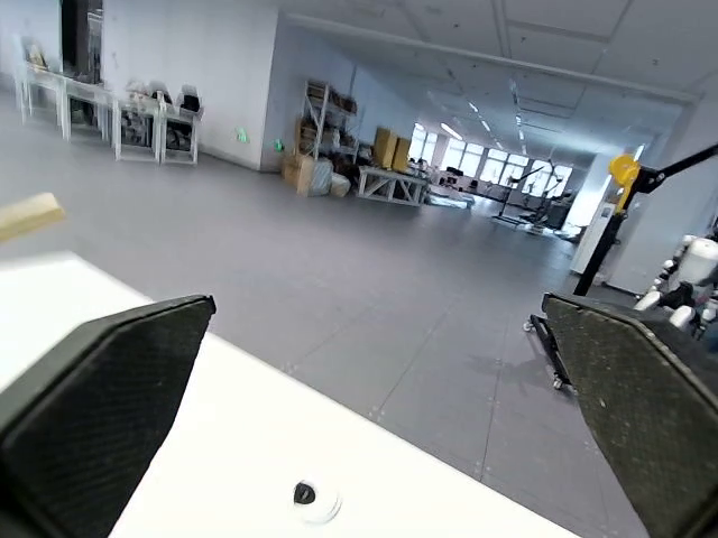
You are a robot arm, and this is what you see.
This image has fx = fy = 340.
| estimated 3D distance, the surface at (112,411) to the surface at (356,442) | 0.436 metres. |
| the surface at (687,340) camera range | 0.061 metres. |
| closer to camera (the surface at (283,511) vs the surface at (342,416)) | The surface at (283,511). |
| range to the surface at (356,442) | 0.454 metres. |
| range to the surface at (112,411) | 0.060 metres. |
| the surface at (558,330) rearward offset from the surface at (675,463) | 0.035 metres. |
